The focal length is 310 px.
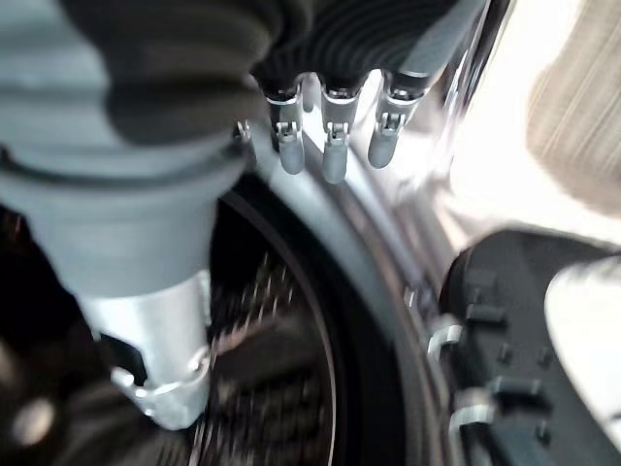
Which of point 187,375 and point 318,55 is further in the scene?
point 187,375

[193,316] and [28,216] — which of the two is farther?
[193,316]

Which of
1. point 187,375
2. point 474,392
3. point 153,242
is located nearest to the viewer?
point 153,242

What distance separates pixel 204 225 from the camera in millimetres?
77

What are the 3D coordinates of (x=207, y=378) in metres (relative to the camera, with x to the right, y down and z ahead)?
(-0.035, 0.051, 0.121)

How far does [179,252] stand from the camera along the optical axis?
0.253 ft

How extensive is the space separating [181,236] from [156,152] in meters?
0.02

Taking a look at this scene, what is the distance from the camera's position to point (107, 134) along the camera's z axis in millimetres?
51

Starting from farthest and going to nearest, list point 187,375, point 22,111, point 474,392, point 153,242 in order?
point 474,392 → point 187,375 → point 153,242 → point 22,111

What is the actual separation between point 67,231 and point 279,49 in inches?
2.38

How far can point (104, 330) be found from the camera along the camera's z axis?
0.09 meters

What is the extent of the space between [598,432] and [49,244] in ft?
0.74

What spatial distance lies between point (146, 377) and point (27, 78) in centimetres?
9.1

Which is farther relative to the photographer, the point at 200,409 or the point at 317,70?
the point at 200,409

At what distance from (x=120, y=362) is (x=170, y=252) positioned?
1.93 inches

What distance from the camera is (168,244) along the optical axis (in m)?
0.07

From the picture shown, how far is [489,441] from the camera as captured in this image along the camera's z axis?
5.49 inches

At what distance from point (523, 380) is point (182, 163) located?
7.20 inches

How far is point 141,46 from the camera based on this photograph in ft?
0.14

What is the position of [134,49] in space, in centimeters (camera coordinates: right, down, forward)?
(-2.3, -2.8, 4.3)

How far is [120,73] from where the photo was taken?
0.148 ft

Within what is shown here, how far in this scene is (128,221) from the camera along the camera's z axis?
65mm

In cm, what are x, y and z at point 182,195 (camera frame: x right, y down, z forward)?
(-2.4, -1.1, 6.5)
